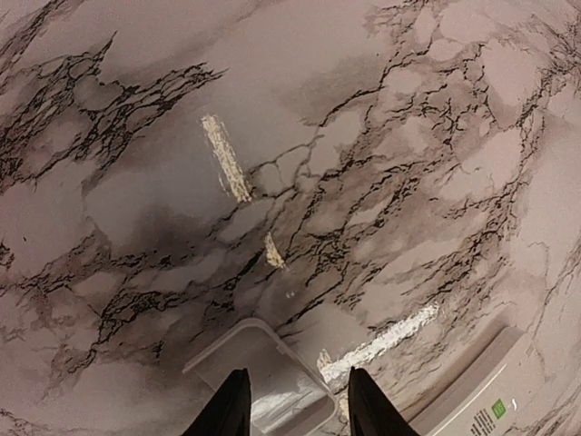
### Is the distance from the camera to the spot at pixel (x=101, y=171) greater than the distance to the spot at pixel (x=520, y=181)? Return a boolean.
False

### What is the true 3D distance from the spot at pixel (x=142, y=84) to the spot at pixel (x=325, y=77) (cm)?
About 7.7 cm.

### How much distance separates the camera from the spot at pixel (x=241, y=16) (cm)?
That's 11.4 cm.

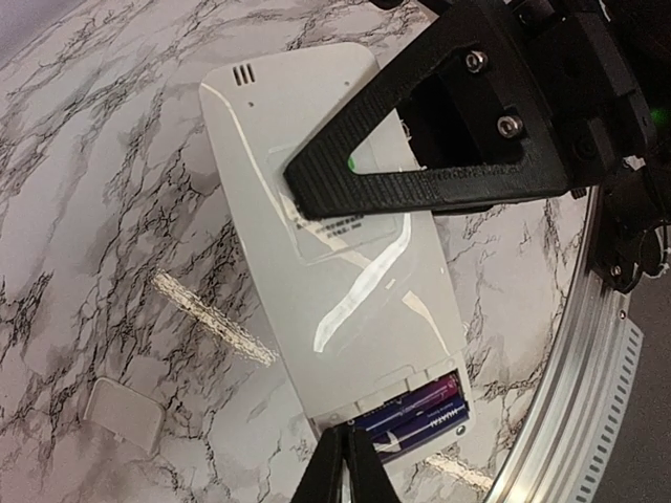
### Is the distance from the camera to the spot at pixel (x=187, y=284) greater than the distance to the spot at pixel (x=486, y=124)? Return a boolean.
True

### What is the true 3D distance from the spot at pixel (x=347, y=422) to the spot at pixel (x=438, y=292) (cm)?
About 4.6 cm.

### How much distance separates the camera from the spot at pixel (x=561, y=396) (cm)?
That's 25.3 cm.

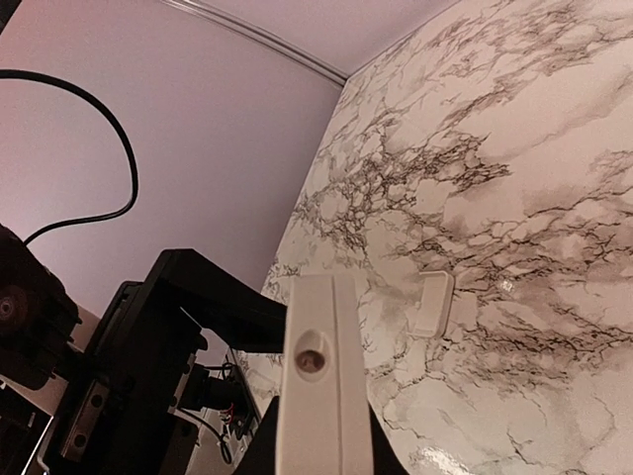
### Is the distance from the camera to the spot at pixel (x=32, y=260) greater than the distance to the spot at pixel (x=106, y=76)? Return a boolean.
False

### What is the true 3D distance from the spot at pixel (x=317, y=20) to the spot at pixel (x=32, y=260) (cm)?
About 75.5 cm.

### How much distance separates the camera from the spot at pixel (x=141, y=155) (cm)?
That's 70.3 cm.

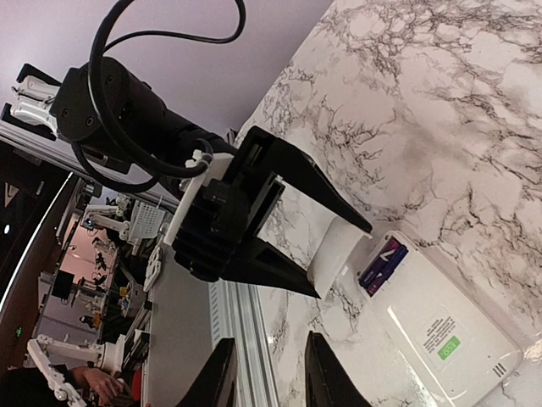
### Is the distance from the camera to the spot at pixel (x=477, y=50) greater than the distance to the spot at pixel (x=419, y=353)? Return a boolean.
True

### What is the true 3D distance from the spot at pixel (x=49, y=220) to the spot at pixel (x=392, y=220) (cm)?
About 551.1 cm.

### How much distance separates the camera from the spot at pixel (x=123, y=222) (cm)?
That's 133.4 cm.

